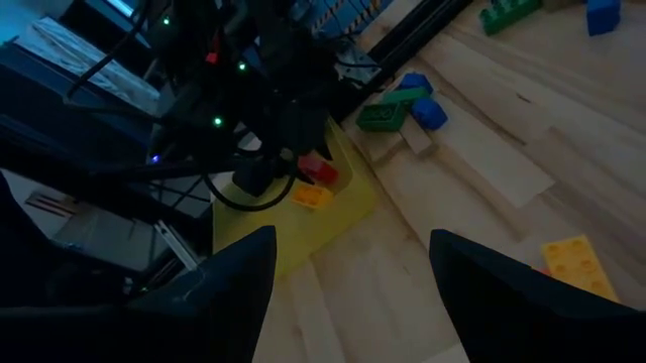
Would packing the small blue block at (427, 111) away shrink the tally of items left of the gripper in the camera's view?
no
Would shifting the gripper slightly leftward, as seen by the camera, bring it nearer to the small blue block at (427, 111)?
no
